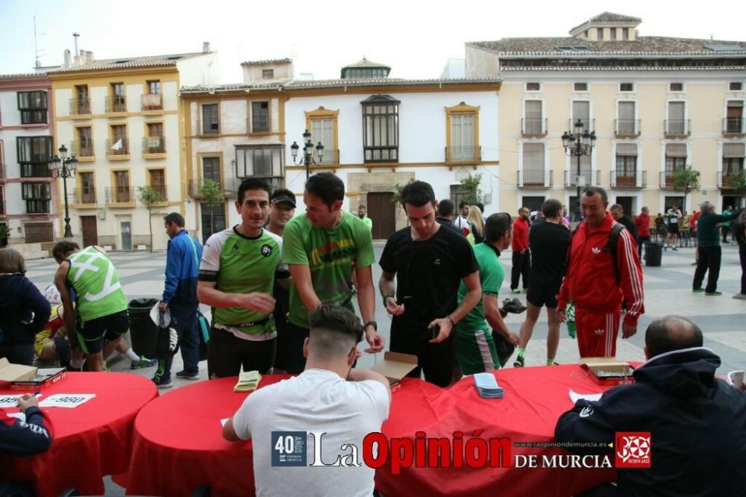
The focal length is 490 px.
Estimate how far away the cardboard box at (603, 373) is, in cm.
257.4
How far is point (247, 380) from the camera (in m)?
2.52
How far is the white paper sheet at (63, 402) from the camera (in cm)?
239.6
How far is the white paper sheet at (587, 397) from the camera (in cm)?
231.1
